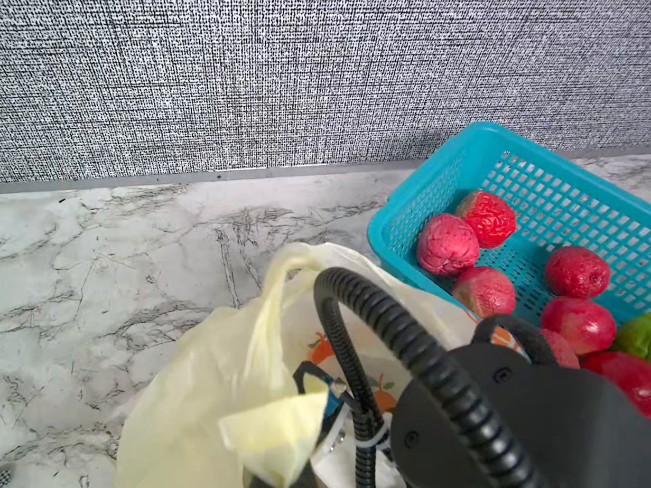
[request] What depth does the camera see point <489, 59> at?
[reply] It's about 51.6 cm away.
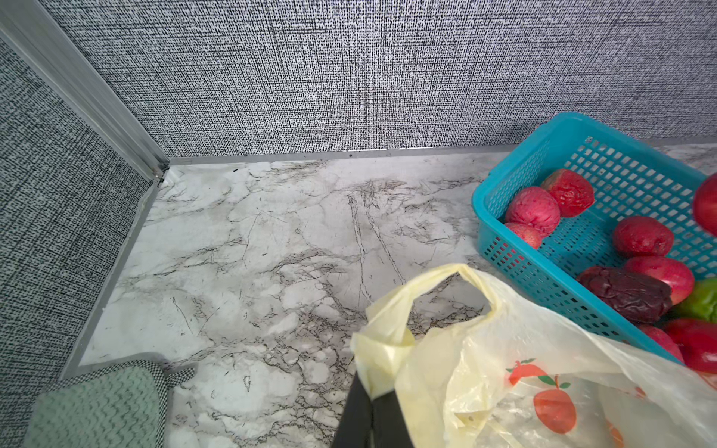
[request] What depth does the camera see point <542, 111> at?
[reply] It's about 46.7 cm away.
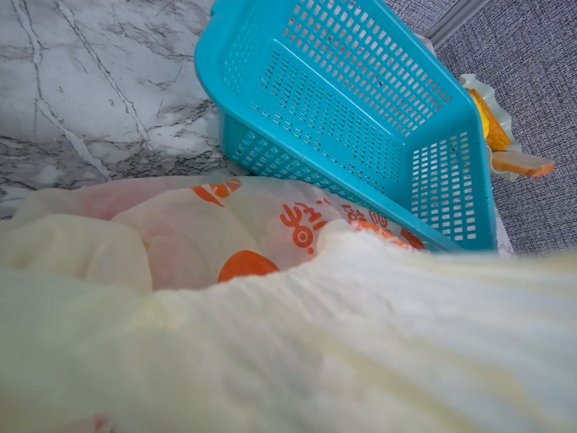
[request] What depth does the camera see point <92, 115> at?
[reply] It's about 20.3 cm away.
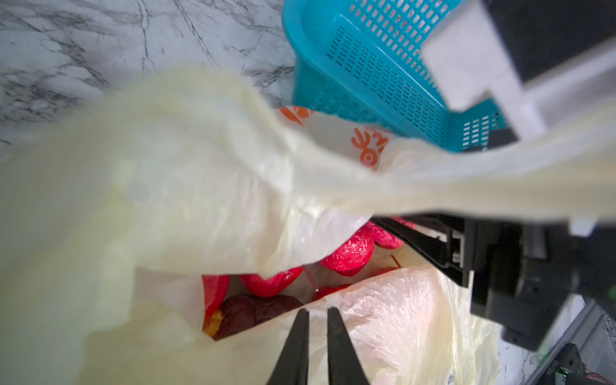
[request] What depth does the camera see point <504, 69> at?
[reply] It's about 6.5 cm away.
